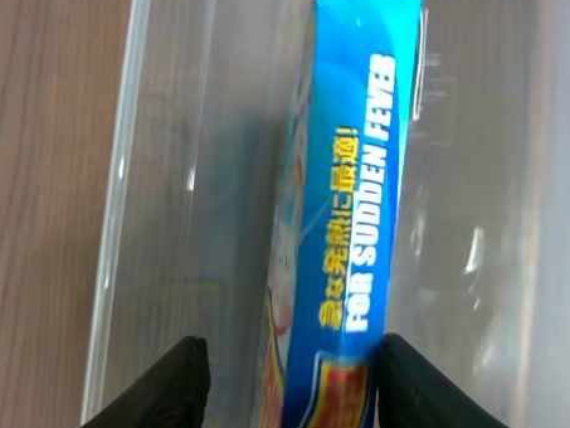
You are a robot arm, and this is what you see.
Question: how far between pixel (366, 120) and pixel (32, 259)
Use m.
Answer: 0.261

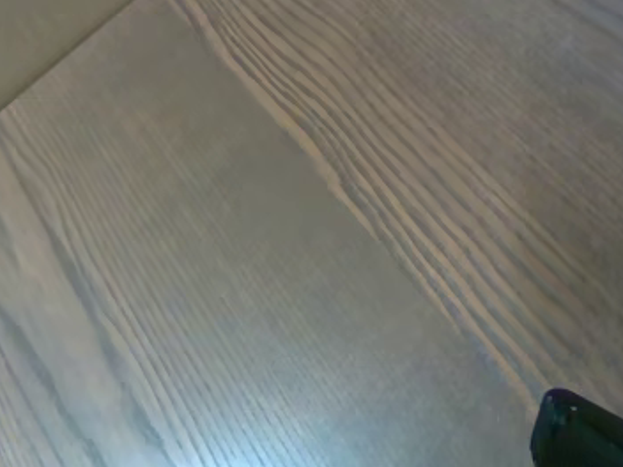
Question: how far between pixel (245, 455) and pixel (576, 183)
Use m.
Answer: 0.261

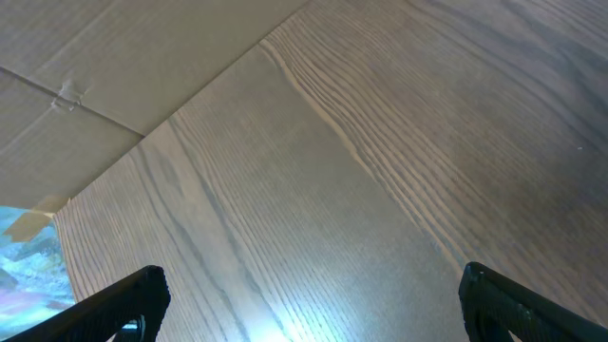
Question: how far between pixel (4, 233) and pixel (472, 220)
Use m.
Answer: 0.702

